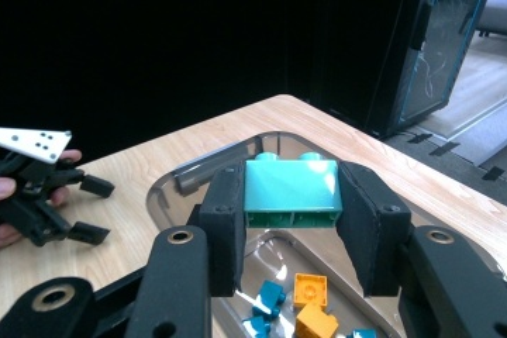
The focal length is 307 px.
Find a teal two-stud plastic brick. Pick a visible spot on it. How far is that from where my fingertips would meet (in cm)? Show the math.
Where the fingertips would meet: at (290, 186), depth ~ 11.2 cm
Teal two-stud plastic brick: at (291, 190), depth ~ 10.1 cm
Forward = object depth - fingertip depth = 10.1 - 11.2 = -1.1 cm
Right of the fingertips ~ -0.1 cm
Down from the fingertips ~ 0.1 cm
Total distance = sqrt(forward**2 + right**2 + down**2) = sqrt((-1.1)**2 + (-0.1)**2 + 0.1**2) = 1.1 cm
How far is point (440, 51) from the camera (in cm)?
155.2
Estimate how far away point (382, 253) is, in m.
0.074
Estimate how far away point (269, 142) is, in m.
0.321
